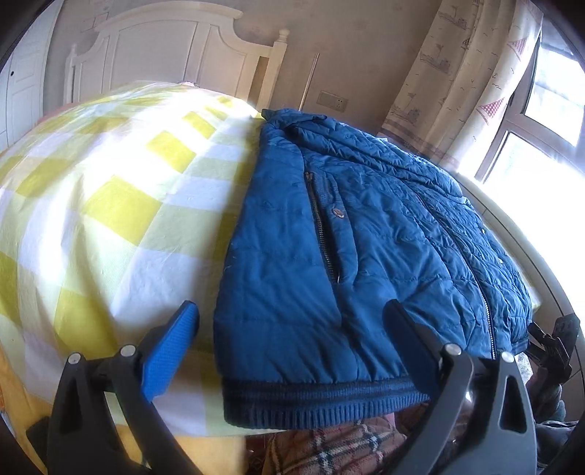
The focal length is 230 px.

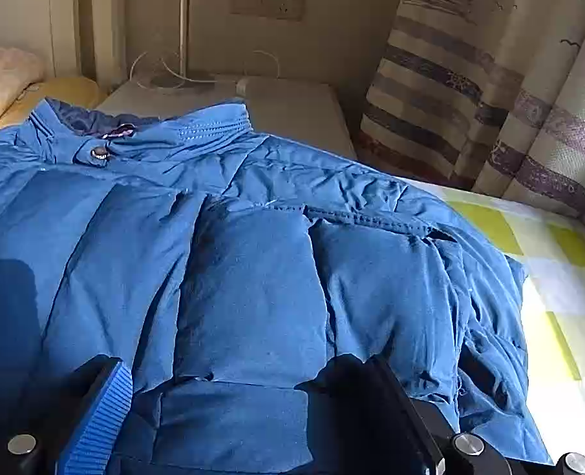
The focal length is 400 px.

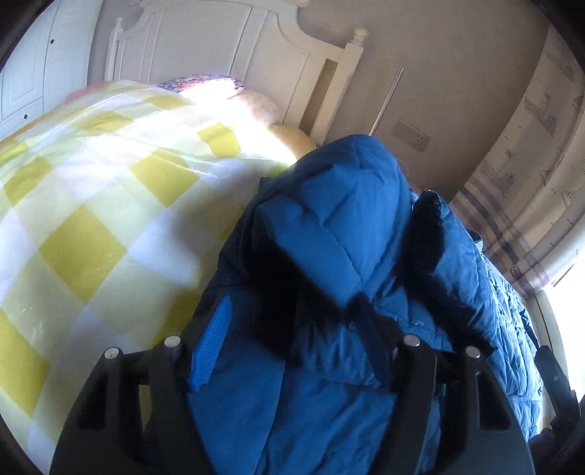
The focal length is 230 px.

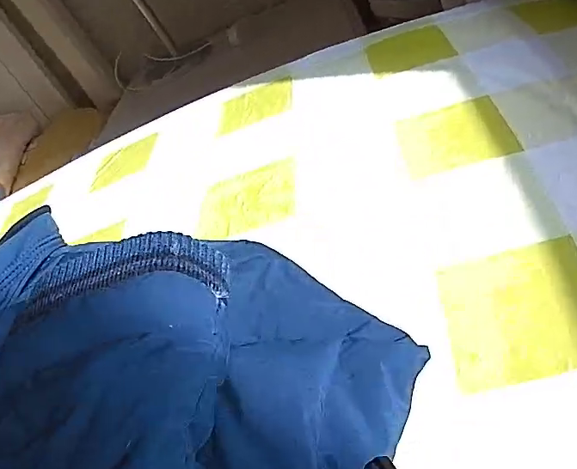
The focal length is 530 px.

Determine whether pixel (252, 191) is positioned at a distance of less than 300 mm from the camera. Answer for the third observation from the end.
Yes
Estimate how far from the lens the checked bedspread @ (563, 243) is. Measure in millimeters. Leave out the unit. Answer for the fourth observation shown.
180
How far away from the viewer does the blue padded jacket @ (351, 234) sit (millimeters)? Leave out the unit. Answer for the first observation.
184
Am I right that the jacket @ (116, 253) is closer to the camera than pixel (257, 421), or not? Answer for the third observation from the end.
No
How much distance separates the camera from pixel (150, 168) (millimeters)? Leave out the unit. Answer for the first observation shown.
181
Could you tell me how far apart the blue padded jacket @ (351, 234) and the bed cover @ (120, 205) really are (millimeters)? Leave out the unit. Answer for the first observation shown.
190
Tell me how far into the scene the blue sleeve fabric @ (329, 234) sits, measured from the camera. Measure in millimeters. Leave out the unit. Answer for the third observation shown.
109
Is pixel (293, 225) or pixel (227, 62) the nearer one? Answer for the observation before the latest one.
pixel (293, 225)
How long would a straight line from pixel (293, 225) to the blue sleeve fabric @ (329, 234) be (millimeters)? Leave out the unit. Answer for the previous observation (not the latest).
18
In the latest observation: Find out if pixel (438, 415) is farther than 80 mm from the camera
Yes
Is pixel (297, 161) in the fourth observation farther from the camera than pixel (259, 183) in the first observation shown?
Yes
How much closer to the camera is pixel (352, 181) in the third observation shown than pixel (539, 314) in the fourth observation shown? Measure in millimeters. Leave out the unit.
44
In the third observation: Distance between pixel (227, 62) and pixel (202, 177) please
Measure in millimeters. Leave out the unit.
936
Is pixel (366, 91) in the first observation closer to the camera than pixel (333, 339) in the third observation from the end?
No
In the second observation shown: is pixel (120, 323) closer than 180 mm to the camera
Yes
